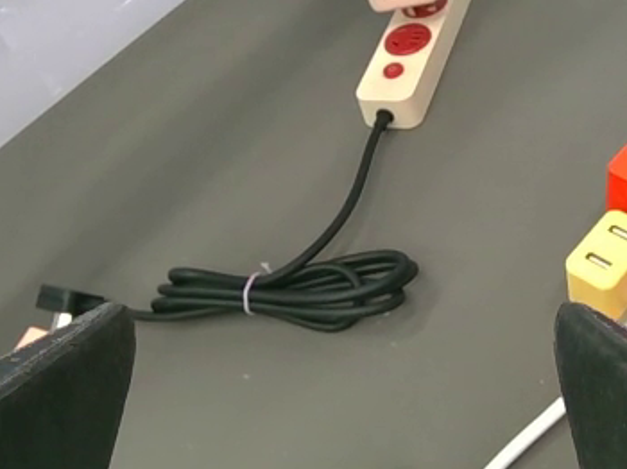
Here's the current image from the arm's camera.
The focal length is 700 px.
Query: Would moving the gripper 4.6 centimetres in its pointing direction leave it still before the yellow plug near x=609, y=267?
Result: Yes
Query: Give the horizontal offset in the image from the fingertips to the yellow plug near x=609, y=267. Roughly is fine. Write numbers in words.
Result: Right by twelve centimetres
